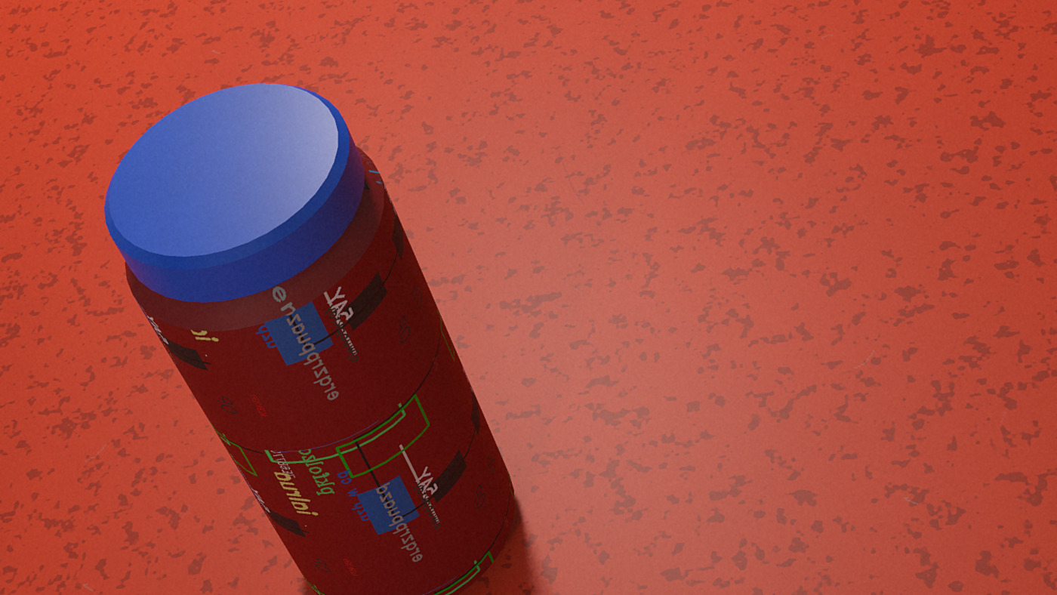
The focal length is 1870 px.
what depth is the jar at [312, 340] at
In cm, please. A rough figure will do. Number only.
42
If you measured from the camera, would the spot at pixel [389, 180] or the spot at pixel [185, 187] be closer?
spot at pixel [185, 187]
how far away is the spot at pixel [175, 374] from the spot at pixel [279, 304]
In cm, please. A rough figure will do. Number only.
19
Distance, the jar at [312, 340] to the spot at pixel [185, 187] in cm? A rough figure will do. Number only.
4
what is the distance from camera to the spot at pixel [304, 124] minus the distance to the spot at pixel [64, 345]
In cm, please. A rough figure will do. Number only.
-19
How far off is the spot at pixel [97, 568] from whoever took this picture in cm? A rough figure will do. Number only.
55
